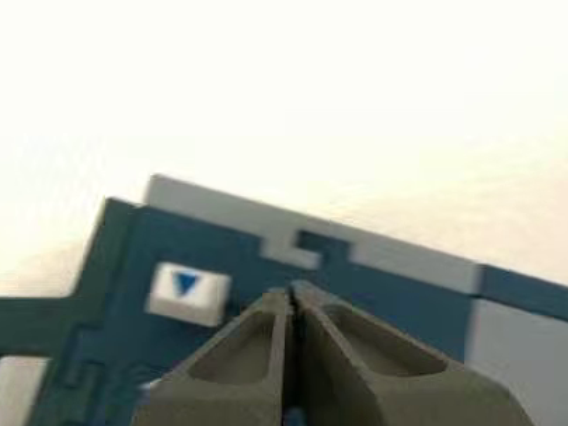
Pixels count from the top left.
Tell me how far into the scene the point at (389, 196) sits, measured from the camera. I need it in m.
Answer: 0.274 m
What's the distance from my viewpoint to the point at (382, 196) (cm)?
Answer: 27.4 cm
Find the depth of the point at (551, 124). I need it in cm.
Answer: 29.2 cm
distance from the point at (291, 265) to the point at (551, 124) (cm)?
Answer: 18.1 cm
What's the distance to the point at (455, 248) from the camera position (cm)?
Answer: 27.0 cm
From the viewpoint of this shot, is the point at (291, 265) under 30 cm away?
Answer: yep
